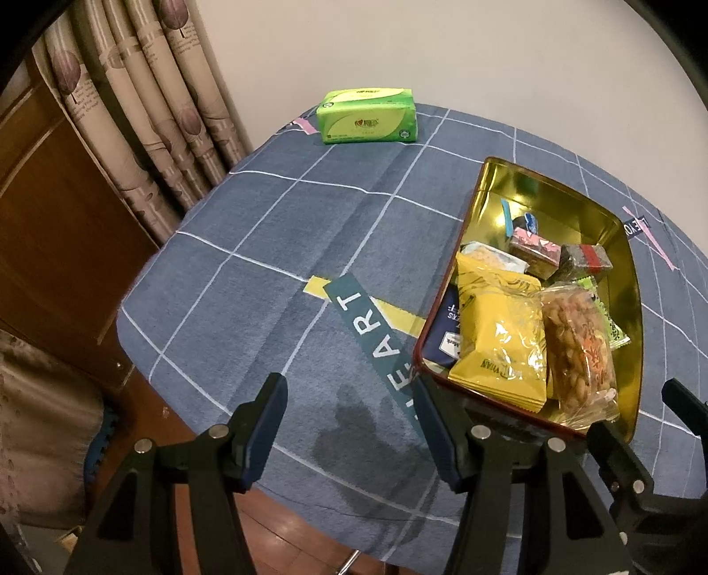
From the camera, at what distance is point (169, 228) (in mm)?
621

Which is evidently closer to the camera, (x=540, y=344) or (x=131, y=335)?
(x=540, y=344)

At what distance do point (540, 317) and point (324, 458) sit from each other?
0.167 meters

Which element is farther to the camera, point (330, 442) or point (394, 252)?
point (394, 252)

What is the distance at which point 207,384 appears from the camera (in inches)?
7.65

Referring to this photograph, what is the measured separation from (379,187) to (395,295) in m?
0.137

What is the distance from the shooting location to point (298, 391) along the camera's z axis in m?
0.184

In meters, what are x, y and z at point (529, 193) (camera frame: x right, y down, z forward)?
(0.194, -0.121, 0.228)

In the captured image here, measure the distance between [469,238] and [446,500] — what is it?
217 mm

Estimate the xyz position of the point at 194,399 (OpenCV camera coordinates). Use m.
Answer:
(-0.128, 0.078, 0.189)

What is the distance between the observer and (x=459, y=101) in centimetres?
35.9

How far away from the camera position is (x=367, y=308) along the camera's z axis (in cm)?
20.9

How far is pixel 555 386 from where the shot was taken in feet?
0.455

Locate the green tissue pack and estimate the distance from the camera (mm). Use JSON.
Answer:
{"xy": [366, 116], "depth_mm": 295}

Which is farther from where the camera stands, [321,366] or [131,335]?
[131,335]

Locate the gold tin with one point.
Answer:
(620,248)

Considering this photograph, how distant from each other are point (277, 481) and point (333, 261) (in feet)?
0.599

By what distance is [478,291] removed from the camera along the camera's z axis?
15.2 cm

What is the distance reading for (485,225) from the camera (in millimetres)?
235
